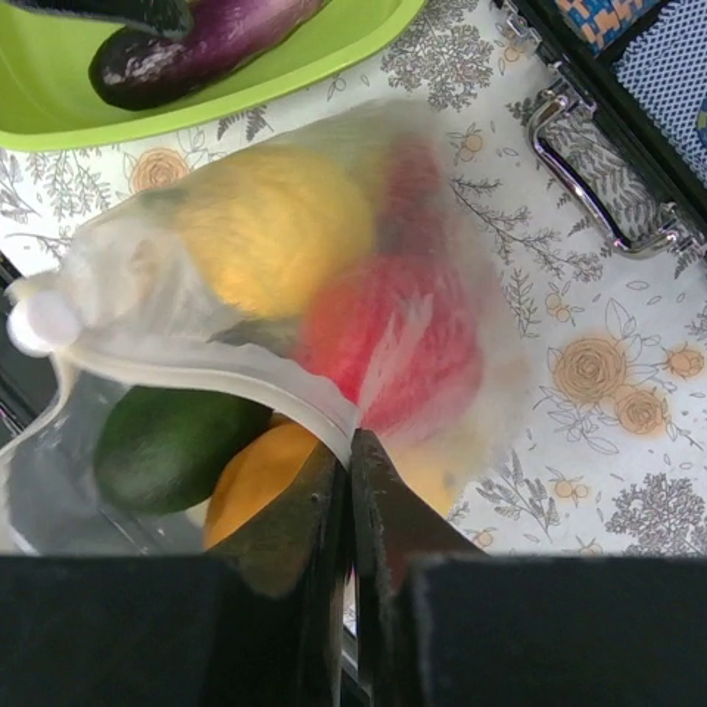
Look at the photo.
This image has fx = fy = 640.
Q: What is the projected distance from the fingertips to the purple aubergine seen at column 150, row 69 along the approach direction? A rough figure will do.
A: 0.26 metres.
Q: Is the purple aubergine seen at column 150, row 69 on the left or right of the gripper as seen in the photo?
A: Left.
